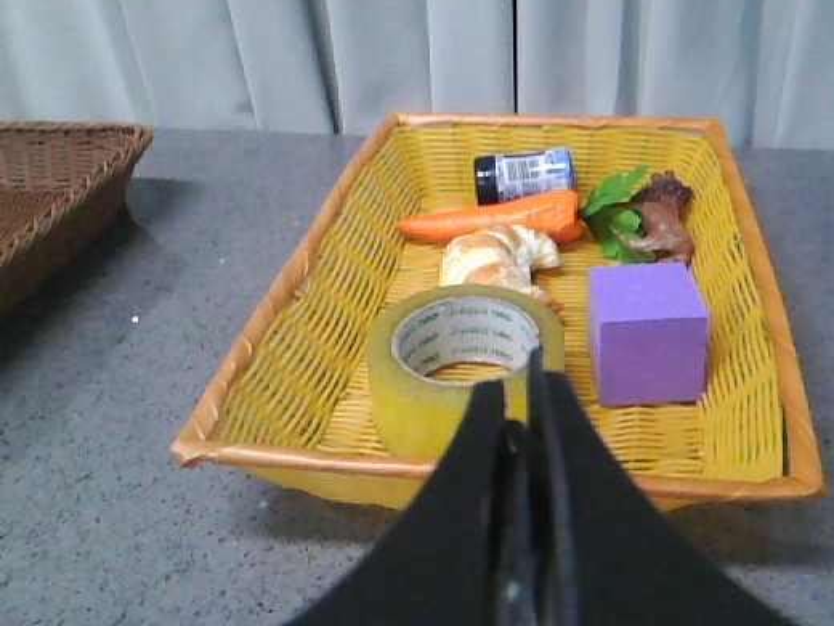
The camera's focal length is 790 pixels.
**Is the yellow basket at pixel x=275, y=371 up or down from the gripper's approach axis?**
down

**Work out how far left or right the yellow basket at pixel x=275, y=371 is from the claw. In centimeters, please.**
13.3 cm left

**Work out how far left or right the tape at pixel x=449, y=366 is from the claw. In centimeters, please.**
4.2 cm left

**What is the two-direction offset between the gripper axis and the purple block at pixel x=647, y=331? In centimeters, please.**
7.1 cm right; 13.7 cm down

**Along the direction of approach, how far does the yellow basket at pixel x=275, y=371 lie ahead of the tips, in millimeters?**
279 mm

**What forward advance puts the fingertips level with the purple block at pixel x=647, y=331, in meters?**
0.287 m

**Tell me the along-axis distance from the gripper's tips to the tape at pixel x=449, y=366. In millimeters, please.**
332 mm

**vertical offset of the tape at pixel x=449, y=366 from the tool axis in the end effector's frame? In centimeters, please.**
18.6 cm down

